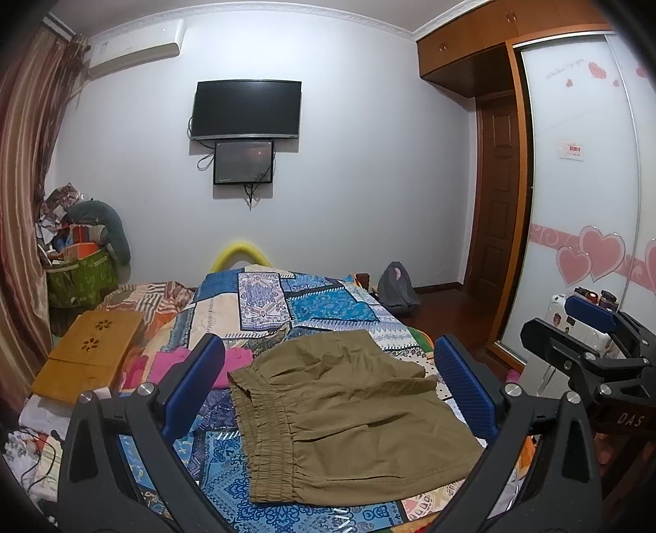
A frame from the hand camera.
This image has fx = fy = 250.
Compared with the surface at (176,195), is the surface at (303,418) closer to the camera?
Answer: Yes.
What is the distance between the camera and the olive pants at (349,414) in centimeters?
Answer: Roughly 33.7 cm.
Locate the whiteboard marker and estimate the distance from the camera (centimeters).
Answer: I can't see the whiteboard marker here.
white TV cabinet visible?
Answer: No.
